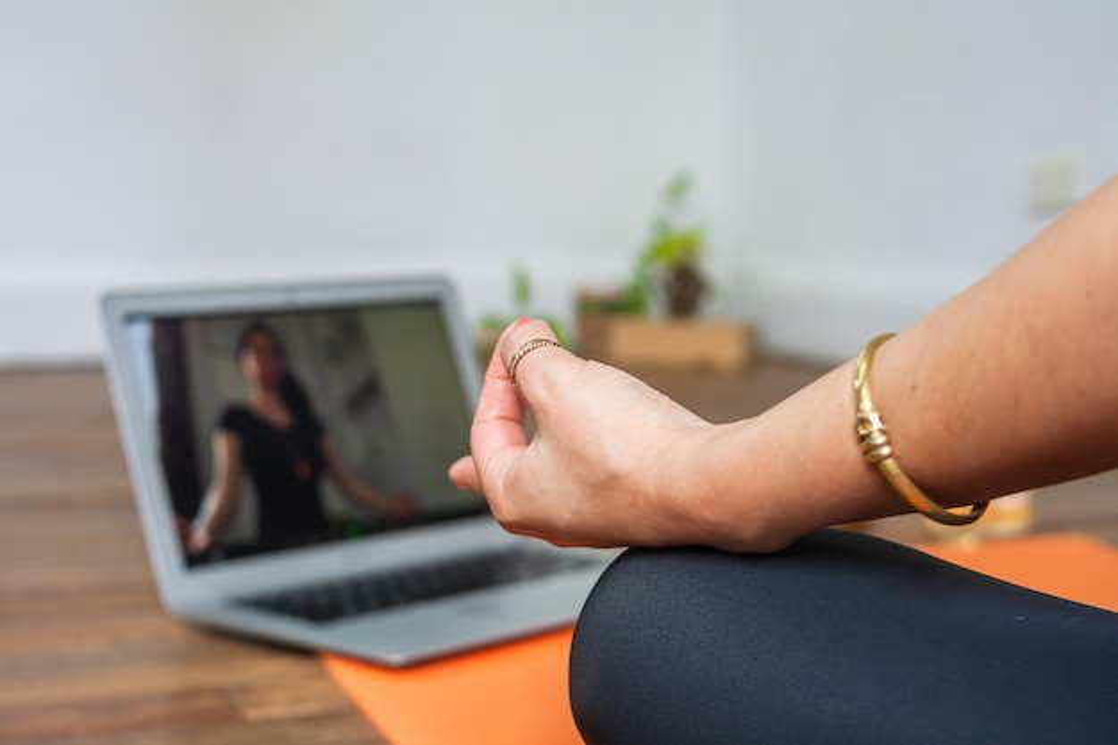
1. Which is the far one, the laptop screen @ <300, 422> or the spot at <1022, 404>?
laptop screen @ <300, 422>
2. Estimate the distance from the camera to the laptop @ <324, 470>. Report lengths in feet.
4.3
3. The spot at <845, 418> and the spot at <261, 406>: which of them is farther from the lens?
spot at <261, 406>
4. Looking at this photo, what's the depth of the laptop keyboard @ <413, 585>, in feet?
4.2
5. Has the spot at <333, 318> got more than 10 feet of space between it and the camera?
nope
